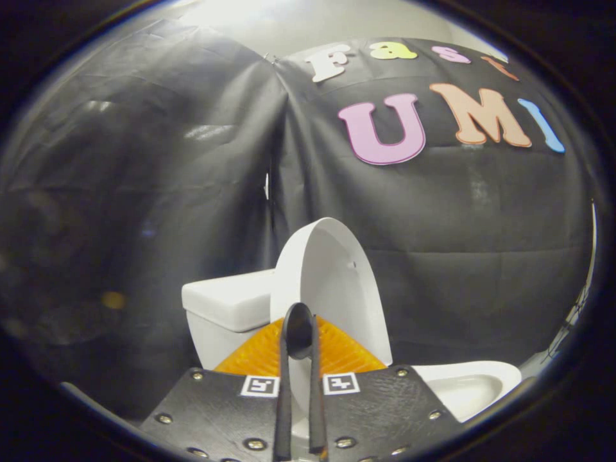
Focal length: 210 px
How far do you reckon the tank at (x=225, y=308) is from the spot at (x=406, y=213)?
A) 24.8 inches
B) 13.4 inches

A

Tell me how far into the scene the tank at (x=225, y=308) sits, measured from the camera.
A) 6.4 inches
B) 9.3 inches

A

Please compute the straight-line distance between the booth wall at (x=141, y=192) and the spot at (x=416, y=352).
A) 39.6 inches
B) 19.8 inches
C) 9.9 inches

A

